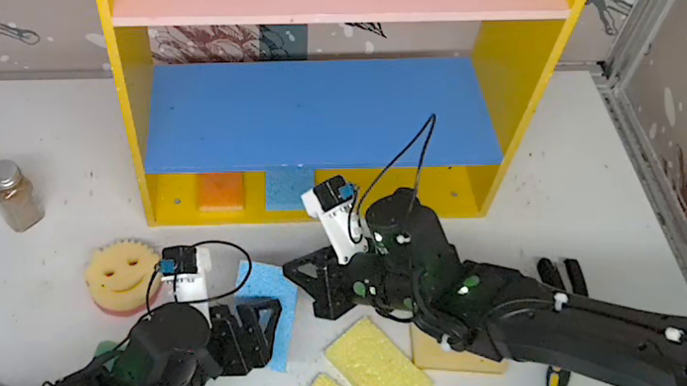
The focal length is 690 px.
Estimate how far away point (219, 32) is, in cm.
121.9
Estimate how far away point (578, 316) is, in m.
0.56
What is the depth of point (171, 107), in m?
0.99
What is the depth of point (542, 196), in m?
1.06
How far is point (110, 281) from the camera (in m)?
0.94
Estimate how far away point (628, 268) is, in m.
0.96
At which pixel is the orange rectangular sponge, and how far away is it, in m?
(219, 193), 1.045 m
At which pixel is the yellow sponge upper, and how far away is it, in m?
(368, 357), 0.888 m
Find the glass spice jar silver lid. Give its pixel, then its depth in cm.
(21, 203), 98.3 cm
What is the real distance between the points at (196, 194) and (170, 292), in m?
0.34
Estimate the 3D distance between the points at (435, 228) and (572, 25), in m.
0.28
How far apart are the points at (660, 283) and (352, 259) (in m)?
0.52
